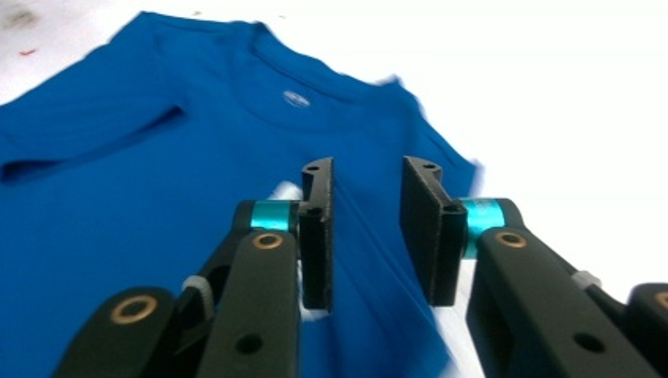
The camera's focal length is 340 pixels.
The spot at pixel <22, 103> vs the spot at pixel <624, 183>: is the first one nearer the camera?
Answer: no
Say whether the spot at pixel <279, 194> is located less than 3.2 inches from the camera that shot this.
Answer: no
In the actual world, the blue T-shirt at <159, 142> is how far from the spot at pixel <624, 183> (inches)? Just the number.
Answer: 11.0
How far back from the lens is the blue T-shirt at <159, 142> (inches)? Just the number.
Answer: 8.6
Relative to the camera, is the spot at pixel <642, 177> nearer than the spot at pixel <46, 96>?
Answer: yes
